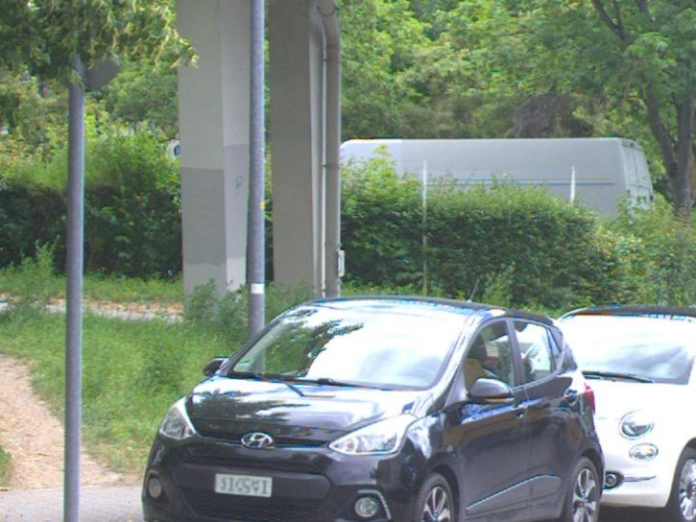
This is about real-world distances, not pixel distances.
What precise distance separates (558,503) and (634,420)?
2618mm

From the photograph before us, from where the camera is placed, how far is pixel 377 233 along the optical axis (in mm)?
35531

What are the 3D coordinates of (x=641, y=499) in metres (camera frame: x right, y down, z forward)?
(1.96, 1.58, 21.84)

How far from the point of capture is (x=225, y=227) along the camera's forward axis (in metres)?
39.6

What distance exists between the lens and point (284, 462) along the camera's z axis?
709 inches

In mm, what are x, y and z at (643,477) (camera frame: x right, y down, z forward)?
(1958, 1427, 21722)

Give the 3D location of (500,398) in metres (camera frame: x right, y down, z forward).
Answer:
(0.86, 0.78, 18.58)

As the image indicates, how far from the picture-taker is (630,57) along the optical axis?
1687 inches

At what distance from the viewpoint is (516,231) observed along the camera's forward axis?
39.2m

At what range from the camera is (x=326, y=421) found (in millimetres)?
18080

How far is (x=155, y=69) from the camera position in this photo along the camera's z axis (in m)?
15.1

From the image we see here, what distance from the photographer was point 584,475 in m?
19.6

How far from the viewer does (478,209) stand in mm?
39254
